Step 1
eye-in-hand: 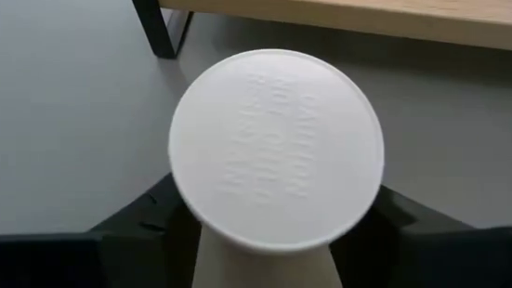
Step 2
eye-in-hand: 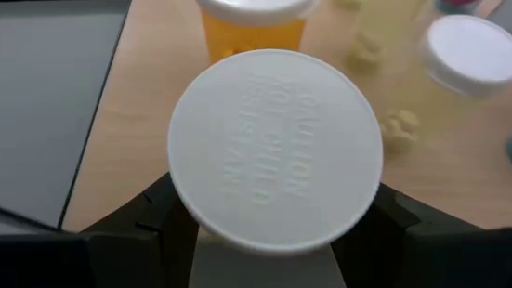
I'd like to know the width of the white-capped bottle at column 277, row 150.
44 millimeters
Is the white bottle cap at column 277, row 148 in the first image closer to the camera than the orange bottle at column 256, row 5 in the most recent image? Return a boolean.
true
